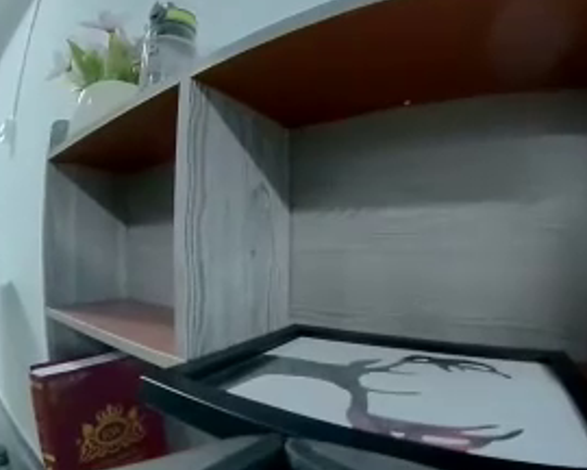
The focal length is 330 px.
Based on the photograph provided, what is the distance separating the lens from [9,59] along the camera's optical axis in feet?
4.04

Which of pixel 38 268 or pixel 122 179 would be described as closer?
pixel 122 179

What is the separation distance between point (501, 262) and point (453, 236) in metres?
0.04

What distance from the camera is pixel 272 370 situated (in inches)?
7.02

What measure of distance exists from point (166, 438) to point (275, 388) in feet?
1.26

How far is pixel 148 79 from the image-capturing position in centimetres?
34.1

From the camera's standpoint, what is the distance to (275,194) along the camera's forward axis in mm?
308

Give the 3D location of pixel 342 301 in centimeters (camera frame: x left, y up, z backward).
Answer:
(-4.5, -6.0, -29.3)

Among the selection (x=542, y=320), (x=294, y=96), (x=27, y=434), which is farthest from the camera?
(x=27, y=434)

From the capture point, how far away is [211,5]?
0.42 meters

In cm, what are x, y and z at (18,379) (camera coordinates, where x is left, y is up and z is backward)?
(95.7, -48.6, -86.6)

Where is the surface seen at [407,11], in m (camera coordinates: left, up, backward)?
(-0.063, 0.123, -0.159)

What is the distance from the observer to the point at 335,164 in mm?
305

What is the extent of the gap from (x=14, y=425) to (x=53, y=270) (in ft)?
3.68

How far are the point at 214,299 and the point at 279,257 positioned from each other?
91 mm

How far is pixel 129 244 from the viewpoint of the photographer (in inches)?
18.76

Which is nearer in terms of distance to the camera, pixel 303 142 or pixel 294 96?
pixel 294 96

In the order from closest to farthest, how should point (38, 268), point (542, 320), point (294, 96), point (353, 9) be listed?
point (353, 9)
point (542, 320)
point (294, 96)
point (38, 268)

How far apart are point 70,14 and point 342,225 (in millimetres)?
1074

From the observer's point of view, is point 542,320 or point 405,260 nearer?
point 542,320

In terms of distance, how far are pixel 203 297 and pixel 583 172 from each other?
292 mm

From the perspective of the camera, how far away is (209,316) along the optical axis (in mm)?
230

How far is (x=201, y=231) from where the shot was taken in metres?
0.23
